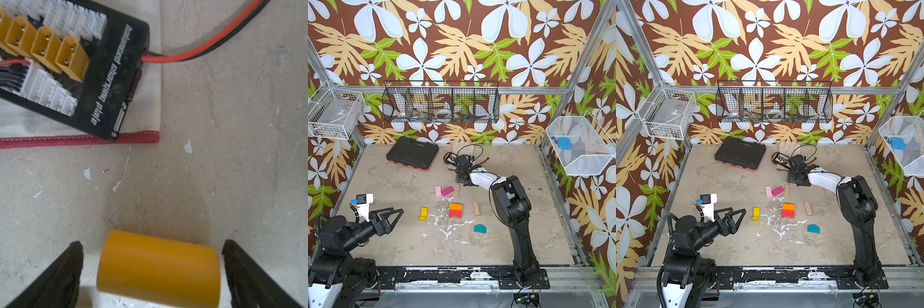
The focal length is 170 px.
Measured at the fingertips, my distance to the amber cylinder at <157, 268> is 0.3 inches.
